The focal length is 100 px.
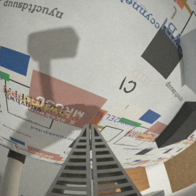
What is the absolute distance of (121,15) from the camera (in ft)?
0.250

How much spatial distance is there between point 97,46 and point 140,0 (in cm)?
7.3

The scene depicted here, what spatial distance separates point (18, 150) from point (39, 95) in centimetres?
30.0

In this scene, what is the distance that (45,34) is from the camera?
80 millimetres

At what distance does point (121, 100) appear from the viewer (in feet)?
0.472

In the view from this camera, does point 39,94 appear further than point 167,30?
Yes

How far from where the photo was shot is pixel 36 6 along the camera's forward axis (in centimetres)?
5.8

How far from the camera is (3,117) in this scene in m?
0.145

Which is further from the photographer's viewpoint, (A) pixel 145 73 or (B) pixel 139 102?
(B) pixel 139 102

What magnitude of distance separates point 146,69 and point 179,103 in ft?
0.426

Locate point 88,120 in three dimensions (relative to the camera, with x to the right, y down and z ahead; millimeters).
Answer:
(-15, 36, 164)

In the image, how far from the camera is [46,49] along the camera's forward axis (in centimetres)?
9.0

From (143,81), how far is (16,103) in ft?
0.638

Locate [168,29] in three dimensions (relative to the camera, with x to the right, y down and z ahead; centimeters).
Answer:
(8.7, -8.2, 8.3)

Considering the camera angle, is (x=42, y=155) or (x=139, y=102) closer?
(x=139, y=102)

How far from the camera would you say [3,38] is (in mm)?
68

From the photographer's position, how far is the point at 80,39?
3.50 inches
